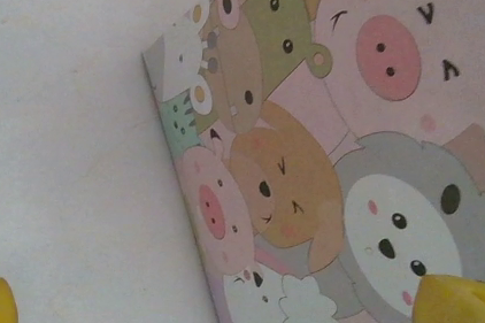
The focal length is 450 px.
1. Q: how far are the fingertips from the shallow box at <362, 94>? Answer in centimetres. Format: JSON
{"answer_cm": 8.9}
